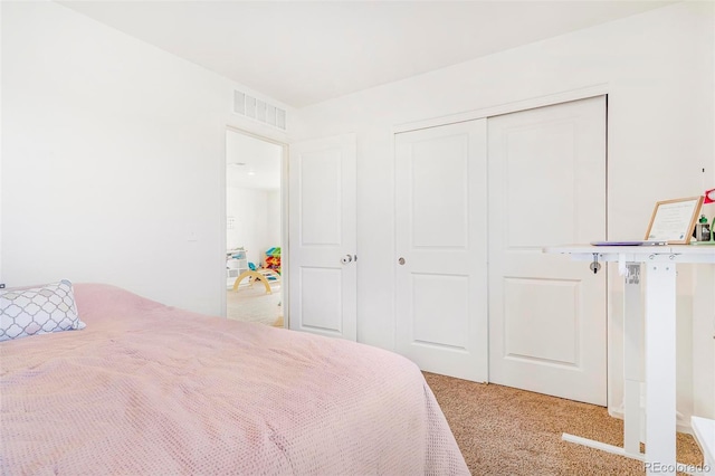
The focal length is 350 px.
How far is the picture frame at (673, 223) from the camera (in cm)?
160.6
